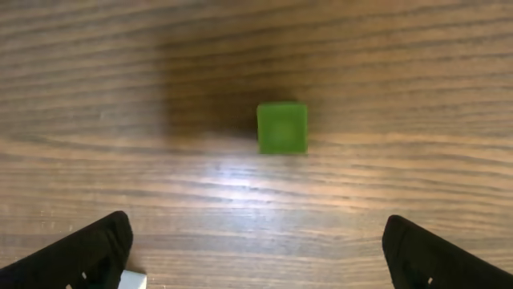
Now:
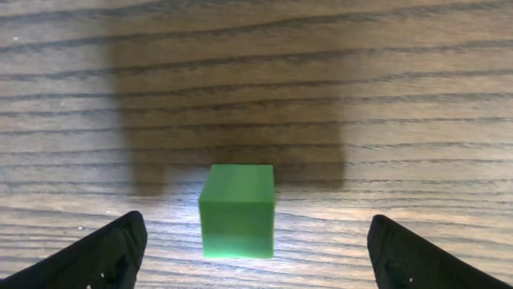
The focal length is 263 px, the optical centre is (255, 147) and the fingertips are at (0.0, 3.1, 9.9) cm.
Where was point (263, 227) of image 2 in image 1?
[298, 128]
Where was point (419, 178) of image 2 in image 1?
[404, 106]
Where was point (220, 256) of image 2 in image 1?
[270, 152]
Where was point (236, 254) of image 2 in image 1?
[281, 150]
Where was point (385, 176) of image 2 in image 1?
[379, 106]
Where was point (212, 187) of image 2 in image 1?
[263, 106]
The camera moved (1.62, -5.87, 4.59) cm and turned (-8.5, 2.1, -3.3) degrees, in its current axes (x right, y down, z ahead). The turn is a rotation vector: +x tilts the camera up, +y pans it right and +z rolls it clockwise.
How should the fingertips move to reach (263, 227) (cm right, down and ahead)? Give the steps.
Same point in image 1: (298, 128)
Lens distortion: small
Corrected for the turn = (298, 128) rotated by (8.5, -2.1, 3.3) degrees = (291, 91)
Shift in y = 91 - 227 = -136 px
Pixels from centre = 91 - 147 = -56 px
Depth = (focal length * move down - pixels from centre * move ahead) / shift = (263 * (-5.87) - (-56) * 4.59) / (-136) = (-1543.81 - (-257.04)) / (-136) = -1286.77 / (-136) = 9.5 cm
Right of the camera = (x - centre x) * depth / focal length = (263 - 255) * 9.5 / 263 = 0.3 cm
Down from the camera = (y - centre y) * depth / focal length = (227 - 147) * 9.5 / 263 = 2.9 cm
Offset = (right, down, depth) - fingertips = (0.3, 2.9, 9.5) - (0.0, 3.1, 9.9) = (0.3, -0.2, -0.4) cm
Between the fingers? yes
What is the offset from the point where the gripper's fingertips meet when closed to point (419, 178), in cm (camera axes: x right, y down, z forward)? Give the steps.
Same point in image 1: (404, 106)
Lens distortion: small
Corrected for the turn = (404, 106) rotated by (8.5, -2.1, 3.3) degrees = (399, 75)
Shift in y = 75 - 178 = -103 px
Pixels from centre = 75 - 147 = -72 px
Depth = (focal length * move down - pixels from centre * move ahead) / shift = (263 * (-5.87) - (-72) * 4.59) / (-103) = (-1543.81 - (-330.48)) / (-103) = -1213.33 / (-103) = 11.8 cm
Right of the camera = (x - centre x) * depth / focal length = (419 - 255) * 11.8 / 263 = 7.4 cm
Down from the camera = (y - centre y) * depth / focal length = (178 - 147) * 11.8 / 263 = 1.4 cm
Offset = (right, down, depth) - fingertips = (7.4, 1.4, 11.8) - (0.0, 3.1, 9.9) = (7.4, -1.7, 1.9) cm
Between the fingers? no
